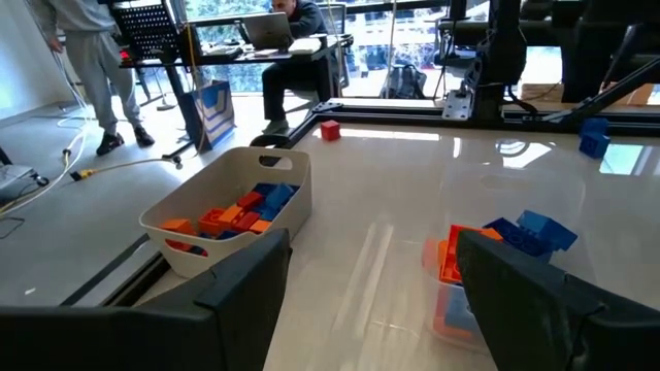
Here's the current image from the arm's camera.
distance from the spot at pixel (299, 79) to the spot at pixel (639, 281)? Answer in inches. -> 99.5
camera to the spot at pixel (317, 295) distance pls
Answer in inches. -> 14.1
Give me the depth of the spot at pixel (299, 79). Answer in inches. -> 102.5
